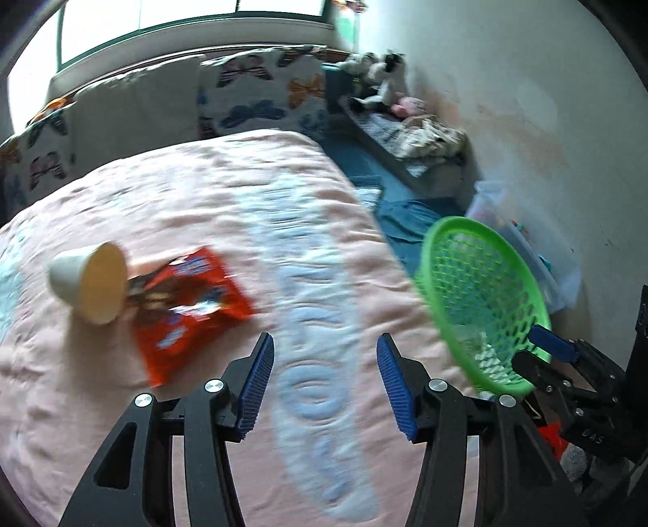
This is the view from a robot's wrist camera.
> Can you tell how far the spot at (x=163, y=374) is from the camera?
Somewhere near 15.3 cm.
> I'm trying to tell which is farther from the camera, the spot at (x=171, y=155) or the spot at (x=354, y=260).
The spot at (x=171, y=155) is further away.
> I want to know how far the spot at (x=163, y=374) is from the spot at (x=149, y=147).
Around 94.9 cm, point to point.
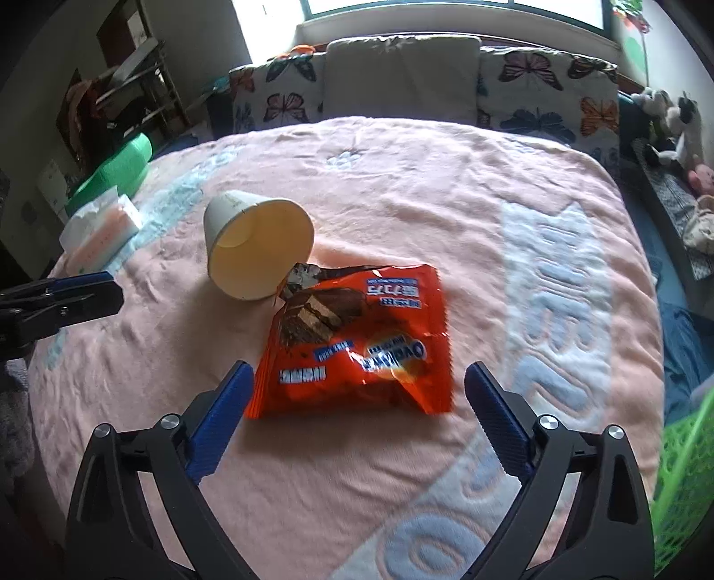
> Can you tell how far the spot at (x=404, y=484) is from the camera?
Somewhere near 10.8 cm.
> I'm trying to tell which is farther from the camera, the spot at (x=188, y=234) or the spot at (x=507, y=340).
The spot at (x=188, y=234) is further away.
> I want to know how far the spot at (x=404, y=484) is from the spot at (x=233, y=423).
Around 8.5 cm, point to point.
